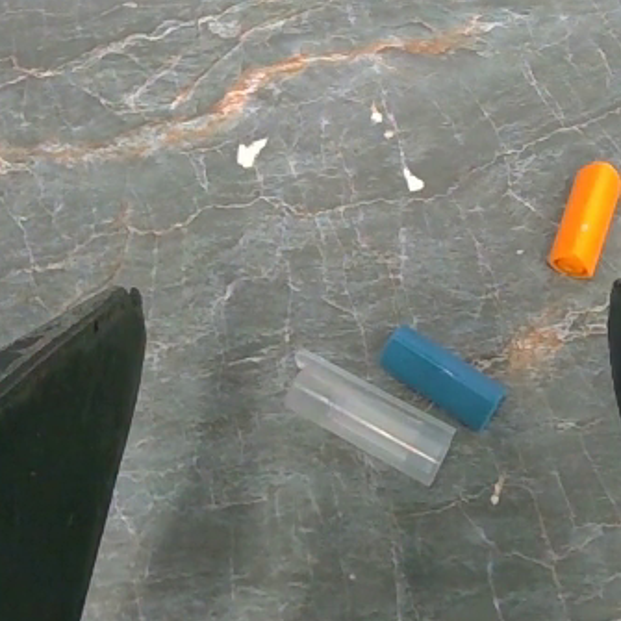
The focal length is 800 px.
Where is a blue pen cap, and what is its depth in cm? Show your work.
Location: (429, 369)
Edge pixels: (386, 341), (493, 411)
Span in pixels = √((493 - 386)² + (411 - 341)²) = 128 px
Real span ≈ 3.0 cm
Depth = focal length × real span / span in pixels = 800 × 3.0 / 128 = 18.8 cm
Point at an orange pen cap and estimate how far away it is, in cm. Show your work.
Location: (594, 197)
Edge pixels: (567, 275), (606, 161)
Span in pixels = √((606 - 567)² + (275 - 161)²) = 120 px
Real span ≈ 3.3 cm
Depth = focal length × real span / span in pixels = 800 × 3.3 / 120 = 22.0 cm
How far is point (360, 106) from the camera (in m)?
0.238
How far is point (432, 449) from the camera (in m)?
0.185
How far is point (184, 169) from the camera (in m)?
0.228
